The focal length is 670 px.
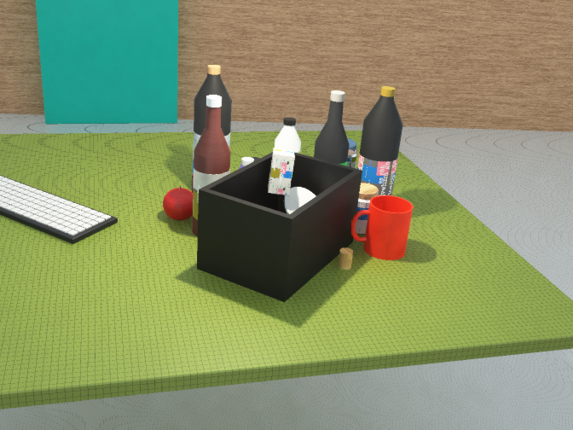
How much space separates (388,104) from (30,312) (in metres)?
0.844

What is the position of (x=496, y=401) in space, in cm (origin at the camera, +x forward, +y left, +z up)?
(213.3, -67.0, -59.4)

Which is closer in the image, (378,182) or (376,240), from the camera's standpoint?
(376,240)

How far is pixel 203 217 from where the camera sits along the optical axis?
1.254 metres

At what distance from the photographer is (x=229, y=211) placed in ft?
3.992

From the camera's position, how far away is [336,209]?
4.343ft

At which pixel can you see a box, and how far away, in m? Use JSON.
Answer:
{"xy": [281, 171], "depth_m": 1.336}

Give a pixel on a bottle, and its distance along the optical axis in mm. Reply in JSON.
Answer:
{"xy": [381, 143], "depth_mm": 1476}

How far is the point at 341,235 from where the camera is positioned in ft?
4.560

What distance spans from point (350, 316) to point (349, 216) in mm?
268

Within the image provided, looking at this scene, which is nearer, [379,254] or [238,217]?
[238,217]

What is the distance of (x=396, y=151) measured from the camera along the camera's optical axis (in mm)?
1502

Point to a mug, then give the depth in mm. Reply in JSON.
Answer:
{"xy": [385, 227], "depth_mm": 1373}

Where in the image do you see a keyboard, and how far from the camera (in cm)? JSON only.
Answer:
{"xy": [29, 206], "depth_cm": 146.4}

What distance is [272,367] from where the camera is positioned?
1.055 m

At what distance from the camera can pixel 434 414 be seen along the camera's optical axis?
6.742 ft

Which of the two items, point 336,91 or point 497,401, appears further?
point 497,401

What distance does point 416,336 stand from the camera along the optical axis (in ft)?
3.804

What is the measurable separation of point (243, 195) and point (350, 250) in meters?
0.246

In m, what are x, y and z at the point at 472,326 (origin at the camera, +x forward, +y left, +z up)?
(1.203, -0.335, -0.200)

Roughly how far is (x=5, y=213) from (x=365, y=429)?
46.54 inches
